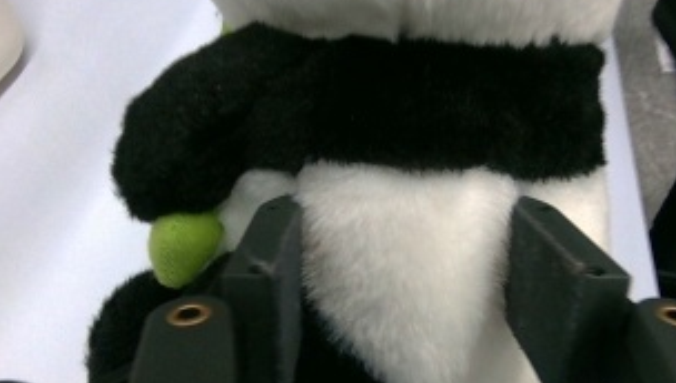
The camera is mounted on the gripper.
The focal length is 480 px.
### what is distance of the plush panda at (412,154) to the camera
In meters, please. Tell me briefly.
About 0.113 m.

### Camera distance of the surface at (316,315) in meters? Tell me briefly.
Looks like 0.115 m.

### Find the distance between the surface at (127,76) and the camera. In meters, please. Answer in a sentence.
The depth is 0.279 m.

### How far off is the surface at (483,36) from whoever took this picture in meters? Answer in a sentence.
The camera is 0.110 m from the surface at (483,36).

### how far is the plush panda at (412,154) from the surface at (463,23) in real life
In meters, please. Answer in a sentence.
My estimate is 0.032 m.

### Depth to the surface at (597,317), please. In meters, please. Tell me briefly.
Maybe 0.069 m.

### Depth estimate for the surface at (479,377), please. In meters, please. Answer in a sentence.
I'd say 0.116 m.

